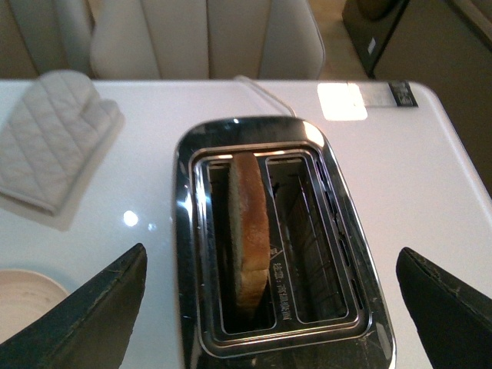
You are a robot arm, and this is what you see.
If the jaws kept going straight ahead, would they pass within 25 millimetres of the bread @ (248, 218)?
no
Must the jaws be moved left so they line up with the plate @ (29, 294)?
yes
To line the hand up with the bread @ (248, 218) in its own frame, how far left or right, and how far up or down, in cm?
0.6 centimetres to the left, then 5.6 centimetres down
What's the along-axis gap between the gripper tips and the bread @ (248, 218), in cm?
roughly 9.9 centimetres
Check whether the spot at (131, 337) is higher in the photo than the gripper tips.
no
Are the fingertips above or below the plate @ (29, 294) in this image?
above
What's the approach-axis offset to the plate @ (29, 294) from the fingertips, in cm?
roughly 18.3 centimetres
